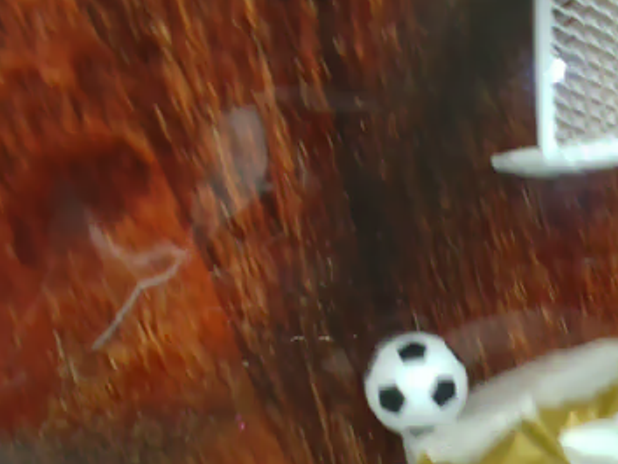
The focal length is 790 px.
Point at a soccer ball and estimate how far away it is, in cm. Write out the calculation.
Pixel: (417, 384)
Endpoints: (368, 397), (463, 366)
Span in pixels = sqrt((463 - 368)^2 + (397 - 366)^2) = 100 px
Real span: about 3.5 cm
Distance from the camera = focal length * real span / span in pixels = 790 * 3.5 / 100 = 27.6 cm
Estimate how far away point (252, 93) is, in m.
0.268
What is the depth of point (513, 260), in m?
0.292
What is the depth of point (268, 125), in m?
0.271
